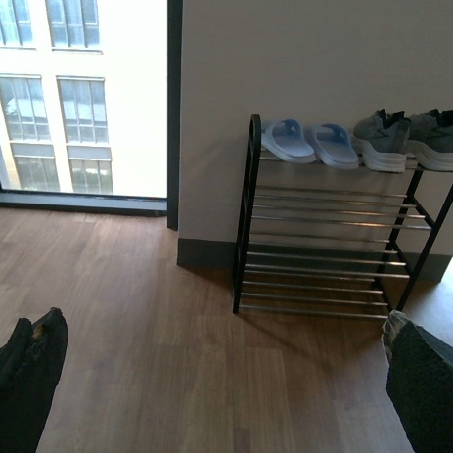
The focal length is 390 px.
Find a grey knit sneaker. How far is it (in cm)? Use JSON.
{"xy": [437, 136], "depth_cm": 81.0}
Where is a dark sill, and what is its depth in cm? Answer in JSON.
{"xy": [44, 201], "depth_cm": 167.1}
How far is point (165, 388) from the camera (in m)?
0.886
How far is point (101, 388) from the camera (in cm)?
88.5
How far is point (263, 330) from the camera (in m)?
1.030
